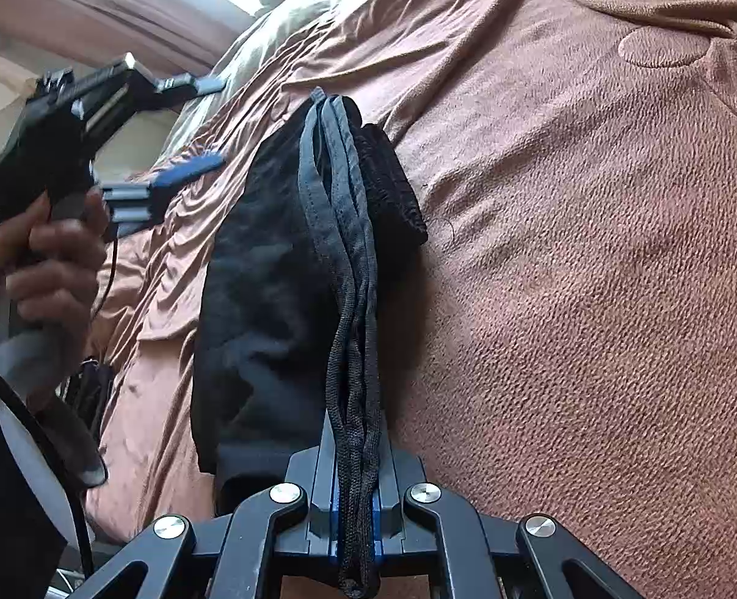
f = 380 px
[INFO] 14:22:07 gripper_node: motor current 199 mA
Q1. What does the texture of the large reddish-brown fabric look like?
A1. It has a fine, pebbled texture with some wrinkles.

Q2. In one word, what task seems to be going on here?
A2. Folding

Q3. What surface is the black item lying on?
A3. A bed with a reddish-brown cover

Q4. Depth of the point at (468,375) from the viewer?
A4. The point at (468,375) has a depth from the camera of 0.165 m.

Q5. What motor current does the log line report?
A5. 199 mA

